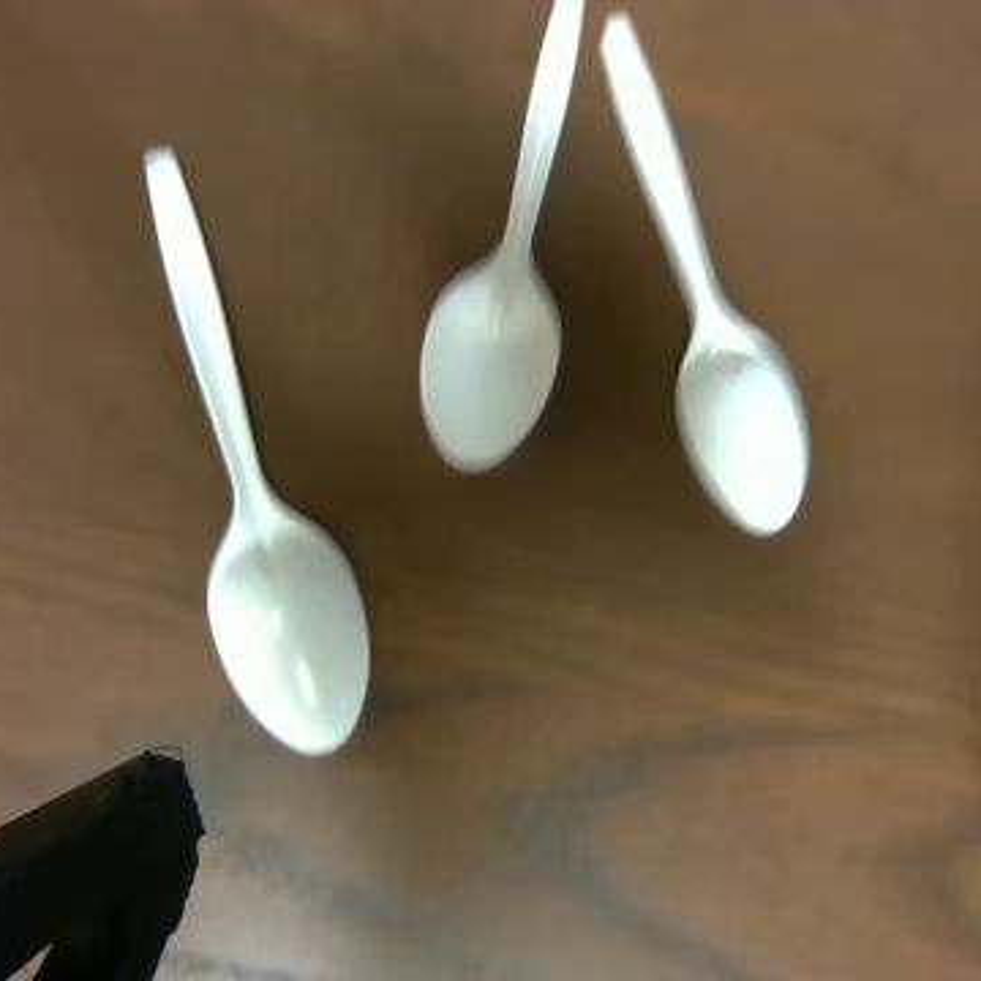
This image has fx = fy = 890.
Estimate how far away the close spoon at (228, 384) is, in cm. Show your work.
Physical size ≈ 17.3 cm
Edges: (170, 151), (321, 754)
Size in pixels = √((321 − 170)² + (754 − 151)²) = 622 px
Distance = focal length × physical size / size in pixels = 890 × 17.3 / 622 = 24.8 cm
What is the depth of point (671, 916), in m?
0.237
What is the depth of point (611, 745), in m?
0.242
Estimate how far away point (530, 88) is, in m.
0.278
